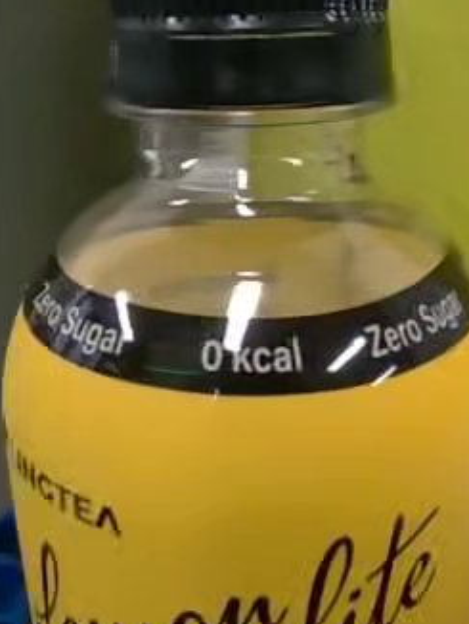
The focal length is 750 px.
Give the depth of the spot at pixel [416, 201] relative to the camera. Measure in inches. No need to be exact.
I'd say 6 in.

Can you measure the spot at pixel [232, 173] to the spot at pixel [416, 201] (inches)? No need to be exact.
Best guess: 3 in.

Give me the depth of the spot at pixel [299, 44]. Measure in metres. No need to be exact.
Its depth is about 0.08 m.

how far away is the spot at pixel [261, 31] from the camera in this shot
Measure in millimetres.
Roughly 81 mm from the viewpoint.

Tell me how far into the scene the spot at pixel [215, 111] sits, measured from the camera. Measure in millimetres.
Roughly 85 mm from the viewpoint.

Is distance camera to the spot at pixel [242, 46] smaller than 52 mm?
No.

